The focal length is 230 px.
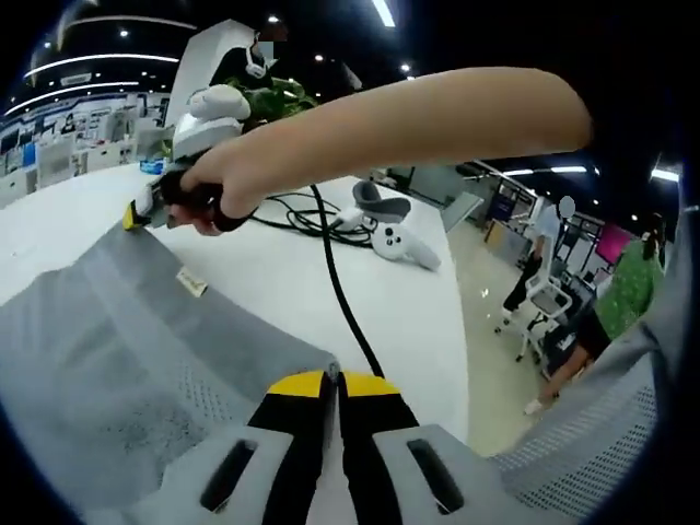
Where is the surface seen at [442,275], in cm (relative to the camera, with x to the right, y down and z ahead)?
(19.3, 1.7, 42.3)

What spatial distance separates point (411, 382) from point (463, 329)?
0.139m

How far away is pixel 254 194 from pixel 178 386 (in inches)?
5.55

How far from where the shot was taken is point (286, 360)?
0.520ft

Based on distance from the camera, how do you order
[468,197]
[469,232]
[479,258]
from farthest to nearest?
[469,232], [479,258], [468,197]

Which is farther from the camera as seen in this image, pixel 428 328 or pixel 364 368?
pixel 428 328

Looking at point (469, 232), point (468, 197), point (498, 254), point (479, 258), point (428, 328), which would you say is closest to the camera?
point (428, 328)

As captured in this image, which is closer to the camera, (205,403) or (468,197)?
(205,403)

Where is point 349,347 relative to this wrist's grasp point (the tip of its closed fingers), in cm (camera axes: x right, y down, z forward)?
(0.8, 2.3, 7.8)

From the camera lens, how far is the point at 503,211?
16.894 ft

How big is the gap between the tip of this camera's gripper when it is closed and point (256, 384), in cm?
6.3

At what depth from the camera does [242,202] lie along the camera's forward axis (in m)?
0.145

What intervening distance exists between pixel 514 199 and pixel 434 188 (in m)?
2.430

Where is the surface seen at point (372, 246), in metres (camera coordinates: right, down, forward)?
(0.054, -0.036, 0.428)

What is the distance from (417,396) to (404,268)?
0.253 metres

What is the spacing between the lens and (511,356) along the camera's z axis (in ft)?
4.963

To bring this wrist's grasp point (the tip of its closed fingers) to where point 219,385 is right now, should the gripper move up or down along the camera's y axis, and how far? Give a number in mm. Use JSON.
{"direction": "down", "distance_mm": 30}

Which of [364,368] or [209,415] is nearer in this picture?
[209,415]

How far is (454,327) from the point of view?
27.6cm

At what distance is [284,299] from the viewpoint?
23.5 cm

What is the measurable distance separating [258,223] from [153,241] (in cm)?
19.7

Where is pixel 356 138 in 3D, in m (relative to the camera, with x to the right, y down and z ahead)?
(0.007, -0.068, 0.110)

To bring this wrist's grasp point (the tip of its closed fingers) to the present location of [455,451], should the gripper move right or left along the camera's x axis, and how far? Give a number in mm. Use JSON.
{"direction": "right", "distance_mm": 36}

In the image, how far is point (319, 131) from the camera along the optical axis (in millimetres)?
111

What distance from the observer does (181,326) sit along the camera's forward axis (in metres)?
0.149

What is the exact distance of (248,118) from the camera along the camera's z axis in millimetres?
168

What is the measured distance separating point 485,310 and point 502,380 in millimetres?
992
